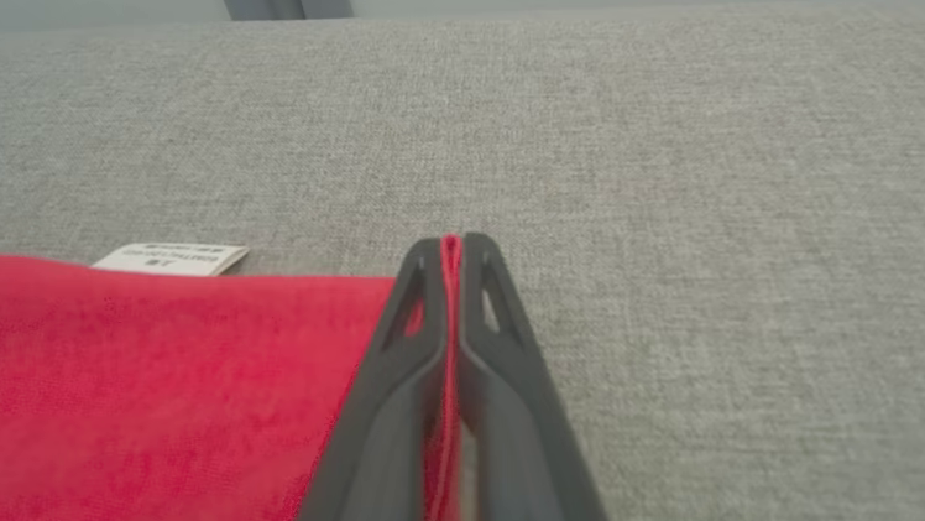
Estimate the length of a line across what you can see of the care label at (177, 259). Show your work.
Physical span ≈ 3.2 cm
Edge pixels: (100, 259), (242, 259)
Span in pixels = 242 - 100 = 142 px
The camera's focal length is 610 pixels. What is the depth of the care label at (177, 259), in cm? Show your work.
Distance = focal length · physical span / span in pixels = 610 · 3.2 / 142 = 13.7 cm
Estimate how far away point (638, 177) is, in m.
0.140
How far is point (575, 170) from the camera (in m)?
0.143
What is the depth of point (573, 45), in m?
0.181
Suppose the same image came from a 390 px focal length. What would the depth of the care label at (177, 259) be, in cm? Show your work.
Distance = focal length · physical span / span in pixels = 390 · 3.2 / 142 = 8.8 cm
